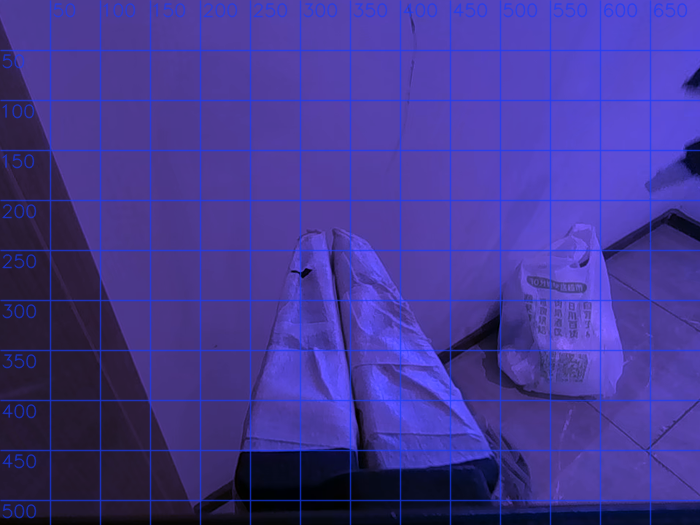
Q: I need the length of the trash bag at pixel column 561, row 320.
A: 33.1cm
